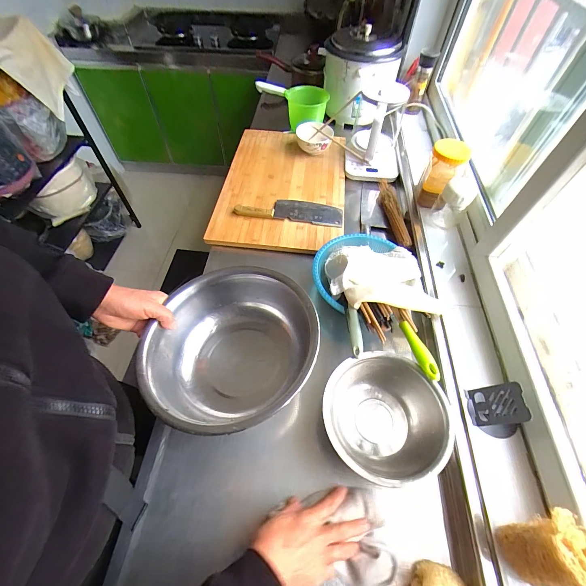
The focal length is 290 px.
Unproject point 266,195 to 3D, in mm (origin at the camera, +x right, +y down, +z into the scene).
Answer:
(-82, -296, 889)

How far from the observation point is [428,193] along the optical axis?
773 millimetres

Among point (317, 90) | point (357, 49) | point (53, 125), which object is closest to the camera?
point (357, 49)

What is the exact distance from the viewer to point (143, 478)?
1.601ft

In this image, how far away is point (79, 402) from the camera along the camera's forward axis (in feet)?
0.916

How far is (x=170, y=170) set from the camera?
2370 mm

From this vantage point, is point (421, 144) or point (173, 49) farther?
point (173, 49)

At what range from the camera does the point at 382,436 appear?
546 millimetres

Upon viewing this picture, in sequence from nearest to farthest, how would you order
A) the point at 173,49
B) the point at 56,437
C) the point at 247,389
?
the point at 56,437
the point at 247,389
the point at 173,49

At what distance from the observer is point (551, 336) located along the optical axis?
19.15 inches

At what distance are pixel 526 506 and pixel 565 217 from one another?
0.476 meters

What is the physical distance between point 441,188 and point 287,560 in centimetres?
80.3

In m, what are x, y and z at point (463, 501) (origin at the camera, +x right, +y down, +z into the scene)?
(0.283, 0.346, 0.486)

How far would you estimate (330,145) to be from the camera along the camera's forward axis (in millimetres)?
950

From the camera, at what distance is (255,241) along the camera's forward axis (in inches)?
30.48

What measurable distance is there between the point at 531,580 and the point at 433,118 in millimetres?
1212

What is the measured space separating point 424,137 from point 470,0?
0.371 metres

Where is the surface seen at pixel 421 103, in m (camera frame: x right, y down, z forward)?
(0.443, -0.656, 1.012)

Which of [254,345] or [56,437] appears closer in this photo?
[56,437]

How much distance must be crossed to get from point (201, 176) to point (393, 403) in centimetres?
229.5

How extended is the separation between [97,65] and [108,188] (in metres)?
0.746

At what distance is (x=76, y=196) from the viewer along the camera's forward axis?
1.425 metres

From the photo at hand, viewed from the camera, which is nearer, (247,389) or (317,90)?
(247,389)
